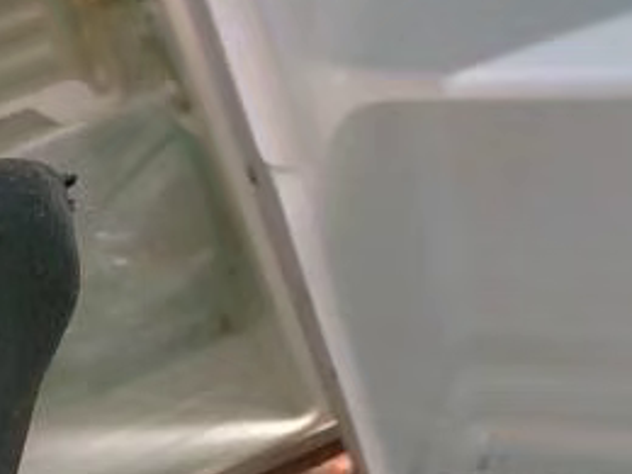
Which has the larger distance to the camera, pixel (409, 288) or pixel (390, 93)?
I'd go with pixel (409, 288).

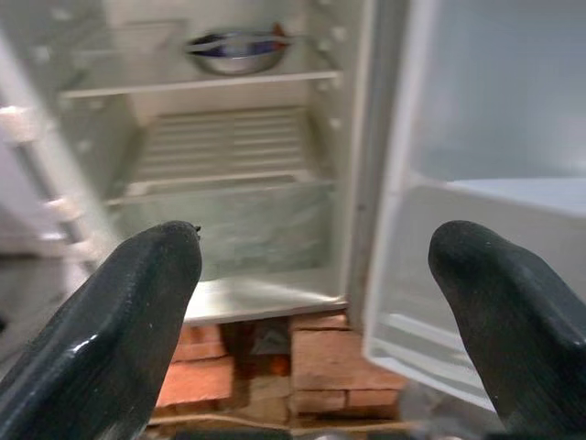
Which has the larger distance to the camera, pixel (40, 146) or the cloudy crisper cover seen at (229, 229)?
I'd go with the cloudy crisper cover seen at (229, 229).

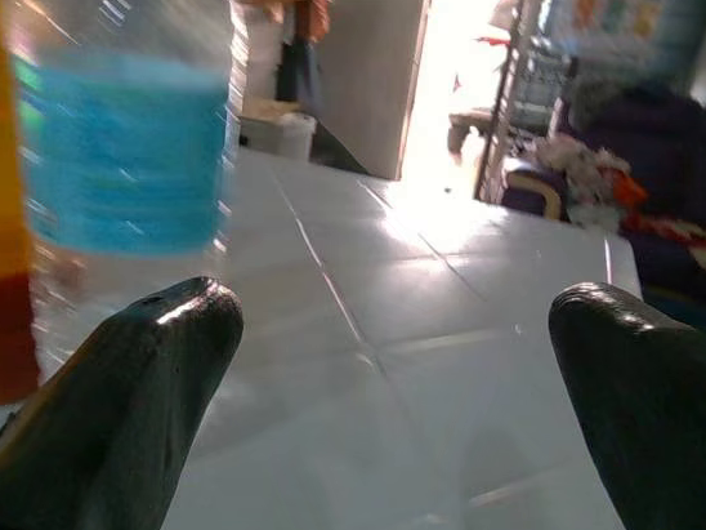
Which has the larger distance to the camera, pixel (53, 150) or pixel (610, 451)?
I'd go with pixel (53, 150).

